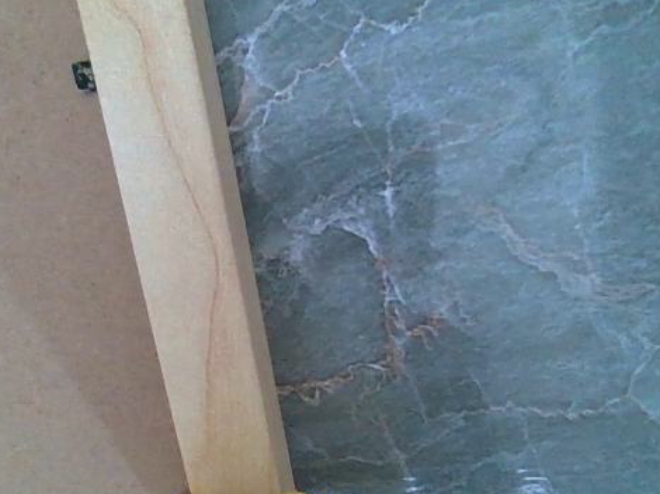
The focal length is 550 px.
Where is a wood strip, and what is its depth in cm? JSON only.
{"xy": [145, 34], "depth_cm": 7.6}
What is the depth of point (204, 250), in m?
0.080
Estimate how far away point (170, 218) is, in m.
0.080
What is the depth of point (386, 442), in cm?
10.0
